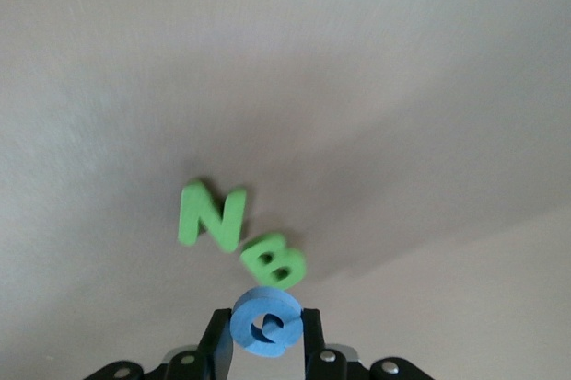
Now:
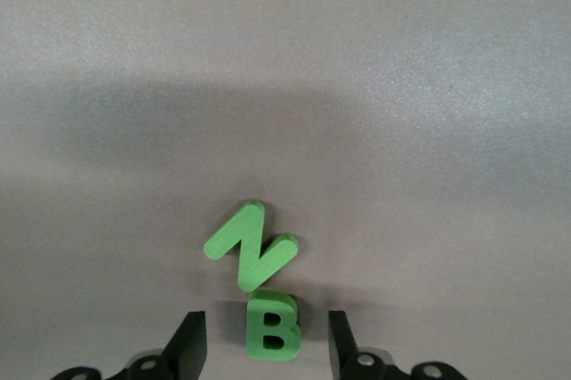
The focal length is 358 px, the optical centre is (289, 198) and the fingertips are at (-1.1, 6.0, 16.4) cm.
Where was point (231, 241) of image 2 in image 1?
[193, 222]
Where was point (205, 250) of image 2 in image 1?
[182, 241]
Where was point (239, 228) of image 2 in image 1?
[191, 209]
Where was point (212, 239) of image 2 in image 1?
[180, 230]
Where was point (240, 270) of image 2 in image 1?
[216, 239]
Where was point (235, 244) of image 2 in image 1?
[198, 223]
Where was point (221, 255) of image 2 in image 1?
[195, 238]
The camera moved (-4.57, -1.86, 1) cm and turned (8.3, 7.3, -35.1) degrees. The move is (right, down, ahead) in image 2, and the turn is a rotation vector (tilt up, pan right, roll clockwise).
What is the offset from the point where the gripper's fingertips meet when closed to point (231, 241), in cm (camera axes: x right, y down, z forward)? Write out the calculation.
Match in image 1: (193, 222)
Lens distortion: small
Corrected for the turn = (193, 222) rotated by (-8.3, -7.3, 35.1) degrees = (132, 196)
Disparity in x = 132 - 231 = -99 px
Pixels from centre = 132 - 289 = -157 px
Depth = (focal length × move right - pixels from centre × move ahead) / disparity = (358 × (-4.57) - (-157) × 1) / (-99) = (-1636.06 - (-157)) / (-99) = -1479.06 / (-99) = 14.9 cm
Right of the camera = (x - centre x) × depth / focal length = (231 - 289) × 14.9 / 358 = -2.4 cm
Down from the camera = (y - centre y) × depth / focal length = (241 - 198) × 14.9 / 358 = 1.8 cm
From the fingertips = (right, down, depth) - fingertips = (-2.4, 1.8, 14.9) - (-1.1, 6.0, 16.4) = (-1.3, -4.2, -1.5) cm
If I closed now, would that point be between the fingertips? no
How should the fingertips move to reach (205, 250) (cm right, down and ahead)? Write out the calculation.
Match in image 1: (182, 241)
Lens distortion: small
Corrected for the turn = (182, 241) rotated by (-8.3, -7.3, 35.1) degrees = (109, 206)
Disparity in x = 109 - 205 = -96 px
Pixels from centre = 109 - 289 = -180 px
Depth = (focal length × move right - pixels from centre × move ahead) / disparity = (358 × (-4.57) - (-180) × 1) / (-96) = (-1636.06 - (-180)) / (-96) = -1456.06 / (-96) = 15.2 cm
Right of the camera = (x - centre x) × depth / focal length = (205 - 289) × 15.2 / 358 = -3.6 cm
Down from the camera = (y - centre y) × depth / focal length = (250 - 198) × 15.2 / 358 = 2.2 cm
From the fingertips = (right, down, depth) - fingertips = (-3.6, 2.2, 15.2) - (-1.1, 6.0, 16.4) = (-2.5, -3.8, -1.2) cm
If I closed now, would that point be between the fingertips? no
